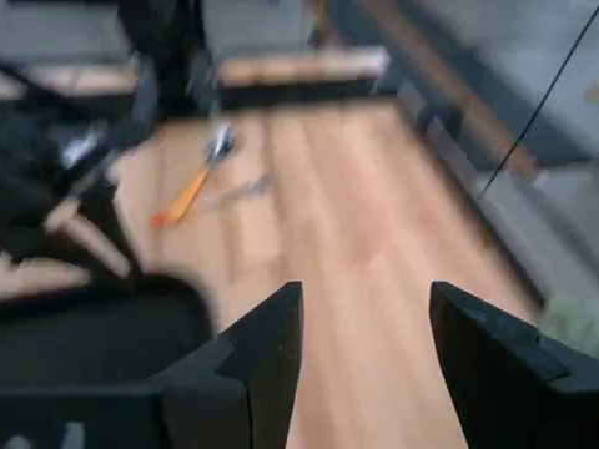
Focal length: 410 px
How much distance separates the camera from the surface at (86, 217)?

The surface at (86, 217) sits about 302 mm away.

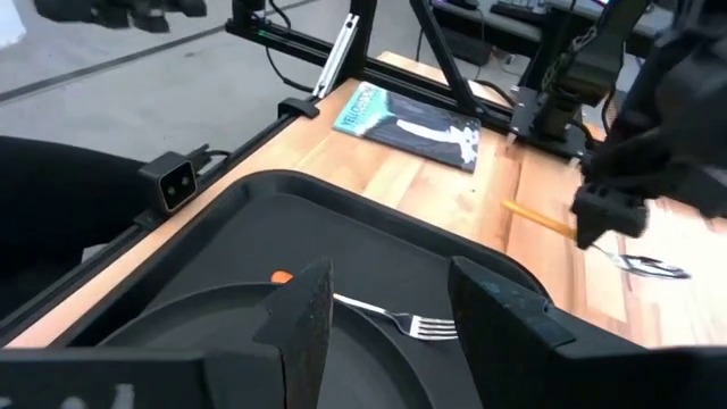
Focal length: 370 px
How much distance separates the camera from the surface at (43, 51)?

The surface at (43, 51) sits about 2196 mm away.

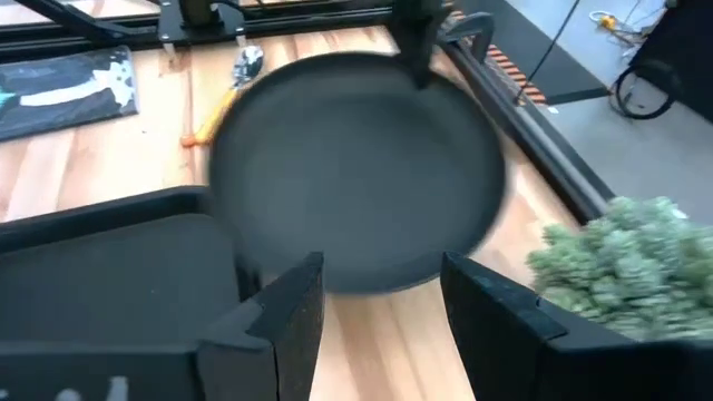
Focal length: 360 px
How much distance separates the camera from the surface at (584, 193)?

The surface at (584, 193) sits about 393 mm away.

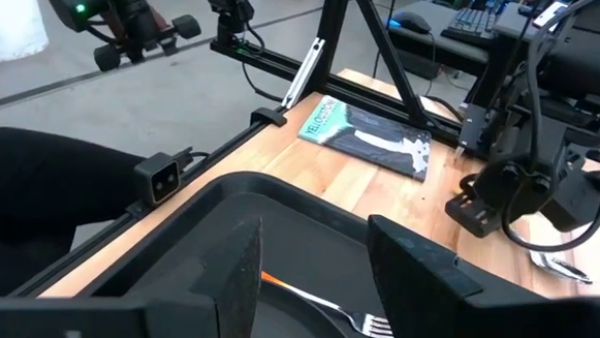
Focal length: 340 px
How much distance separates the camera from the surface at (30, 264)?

The surface at (30, 264) sits about 540 mm away.

